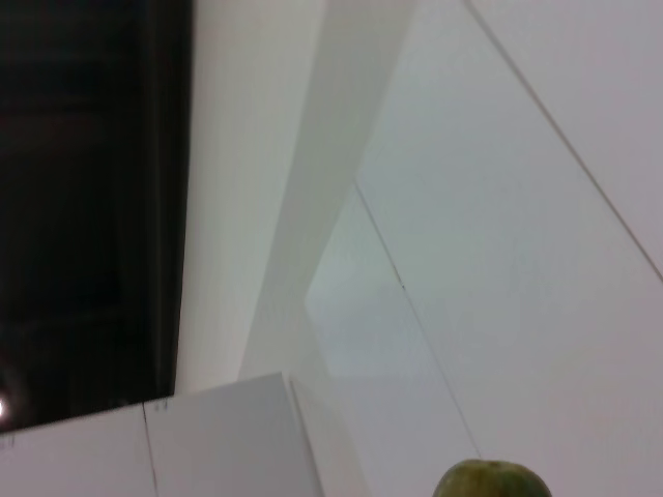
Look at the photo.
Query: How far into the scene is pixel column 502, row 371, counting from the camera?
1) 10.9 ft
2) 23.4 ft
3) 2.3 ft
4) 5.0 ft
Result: 3) 2.3 ft
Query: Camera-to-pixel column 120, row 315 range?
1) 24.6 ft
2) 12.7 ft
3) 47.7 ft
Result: 2) 12.7 ft
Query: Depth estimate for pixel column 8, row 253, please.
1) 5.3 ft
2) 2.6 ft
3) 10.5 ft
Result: 3) 10.5 ft
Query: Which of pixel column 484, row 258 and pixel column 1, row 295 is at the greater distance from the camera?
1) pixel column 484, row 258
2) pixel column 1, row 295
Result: 2) pixel column 1, row 295
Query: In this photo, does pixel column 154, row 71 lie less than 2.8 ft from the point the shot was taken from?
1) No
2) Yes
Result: 1) No
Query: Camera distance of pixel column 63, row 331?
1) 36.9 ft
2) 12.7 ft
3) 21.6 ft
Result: 2) 12.7 ft
